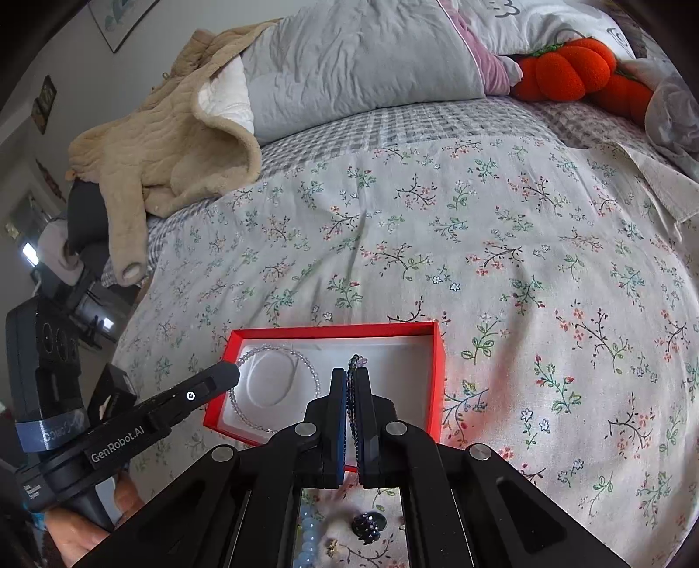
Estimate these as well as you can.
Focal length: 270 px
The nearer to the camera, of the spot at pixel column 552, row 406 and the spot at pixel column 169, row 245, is the spot at pixel column 552, row 406.
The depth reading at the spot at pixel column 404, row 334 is 17.0 centimeters.
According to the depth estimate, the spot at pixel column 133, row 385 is 33.0 centimeters from the camera.
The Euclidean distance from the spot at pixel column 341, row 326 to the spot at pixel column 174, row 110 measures 97.2 centimeters.
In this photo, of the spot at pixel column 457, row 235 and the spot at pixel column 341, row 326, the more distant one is the spot at pixel column 457, row 235.
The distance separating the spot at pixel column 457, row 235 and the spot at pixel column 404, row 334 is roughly 16.2 centimeters.
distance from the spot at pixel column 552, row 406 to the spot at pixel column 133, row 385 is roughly 54.5 centimeters
